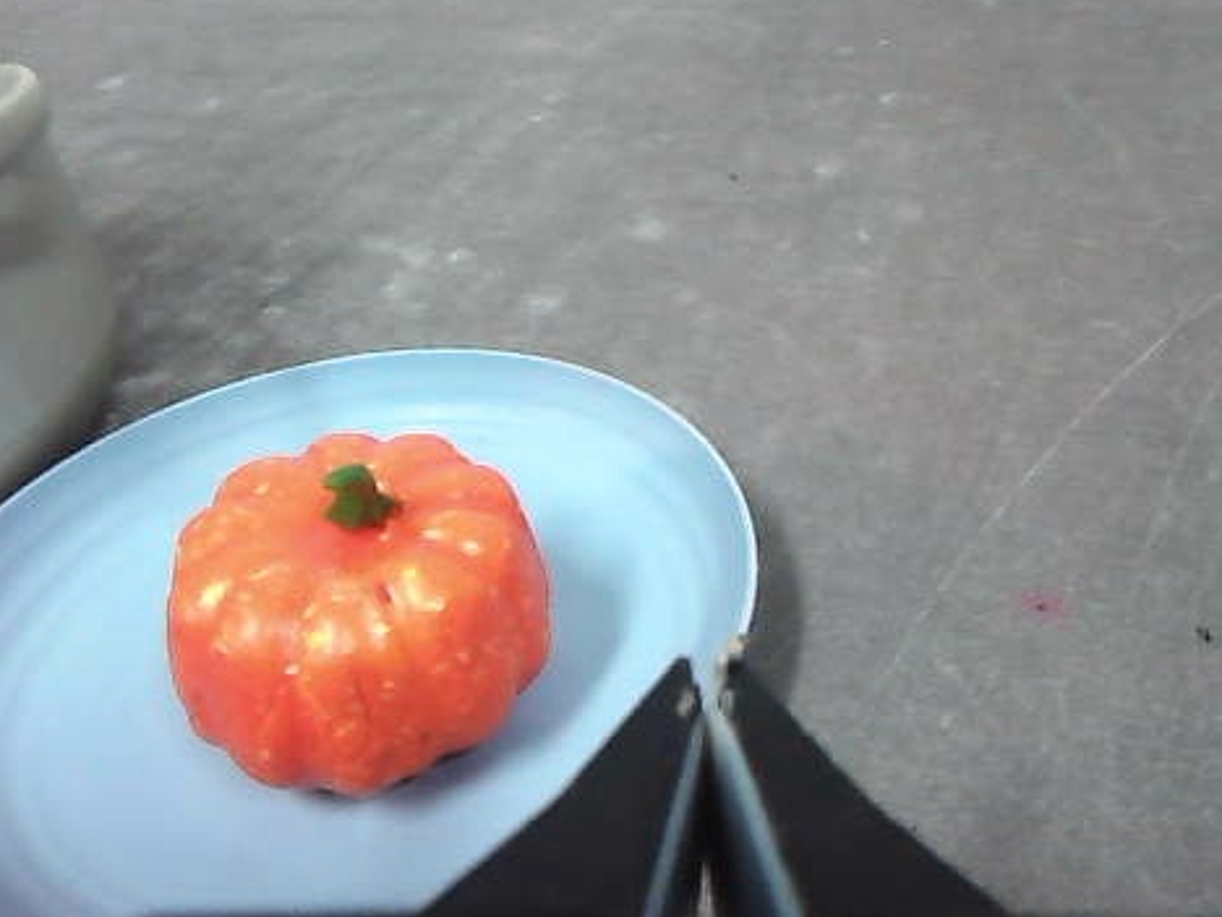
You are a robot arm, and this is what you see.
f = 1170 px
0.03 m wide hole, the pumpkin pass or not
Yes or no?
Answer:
No
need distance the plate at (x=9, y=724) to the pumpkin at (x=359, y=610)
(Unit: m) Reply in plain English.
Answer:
The estimated distance from the pumpkin to the plate is 0.109 m.
